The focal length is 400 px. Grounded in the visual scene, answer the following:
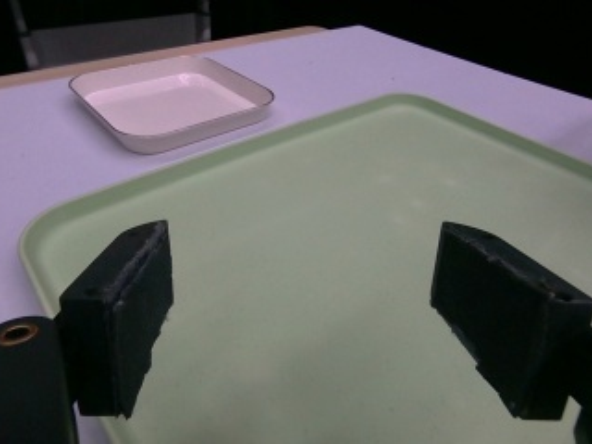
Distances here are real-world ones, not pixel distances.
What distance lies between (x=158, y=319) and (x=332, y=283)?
14.3 cm

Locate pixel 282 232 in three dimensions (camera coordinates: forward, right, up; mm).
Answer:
(248, -9, -6)

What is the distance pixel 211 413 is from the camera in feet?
0.519

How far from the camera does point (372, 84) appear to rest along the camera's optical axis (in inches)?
18.54

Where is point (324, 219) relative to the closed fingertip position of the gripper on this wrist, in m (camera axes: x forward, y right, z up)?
(0.149, 0.016, 0.008)

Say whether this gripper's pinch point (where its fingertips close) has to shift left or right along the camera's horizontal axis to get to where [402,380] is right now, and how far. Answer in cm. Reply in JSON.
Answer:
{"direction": "right", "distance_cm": 4.4}

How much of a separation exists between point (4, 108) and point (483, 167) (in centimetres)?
42.6

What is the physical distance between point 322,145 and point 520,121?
0.228 metres

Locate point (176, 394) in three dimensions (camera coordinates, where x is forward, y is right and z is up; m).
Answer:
(0.162, -0.049, -0.072)

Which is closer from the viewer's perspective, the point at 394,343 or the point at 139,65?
the point at 394,343

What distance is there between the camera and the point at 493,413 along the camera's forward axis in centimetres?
17.4

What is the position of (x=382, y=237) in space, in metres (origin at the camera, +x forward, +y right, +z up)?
(0.254, 0.053, -0.010)

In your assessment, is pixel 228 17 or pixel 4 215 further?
pixel 228 17

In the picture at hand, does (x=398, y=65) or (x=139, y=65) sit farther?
(x=398, y=65)

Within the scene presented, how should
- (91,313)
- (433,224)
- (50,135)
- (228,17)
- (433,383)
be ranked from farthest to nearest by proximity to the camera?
(228,17) > (50,135) > (433,224) > (433,383) > (91,313)

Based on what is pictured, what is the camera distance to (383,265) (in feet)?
0.770

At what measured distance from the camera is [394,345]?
7.65 inches

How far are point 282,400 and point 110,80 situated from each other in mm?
359

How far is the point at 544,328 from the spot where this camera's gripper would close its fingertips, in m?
0.064

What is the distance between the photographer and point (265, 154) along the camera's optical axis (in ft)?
1.034

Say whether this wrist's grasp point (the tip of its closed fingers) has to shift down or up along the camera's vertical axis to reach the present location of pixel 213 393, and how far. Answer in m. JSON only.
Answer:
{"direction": "down", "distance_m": 0.065}

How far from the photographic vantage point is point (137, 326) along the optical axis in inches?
2.92

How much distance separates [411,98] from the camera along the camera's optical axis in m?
0.416

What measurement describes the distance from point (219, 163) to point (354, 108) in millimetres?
152

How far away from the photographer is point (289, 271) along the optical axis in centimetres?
22.3

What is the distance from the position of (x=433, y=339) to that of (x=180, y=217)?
15.9cm

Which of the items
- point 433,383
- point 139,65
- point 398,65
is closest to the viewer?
point 433,383
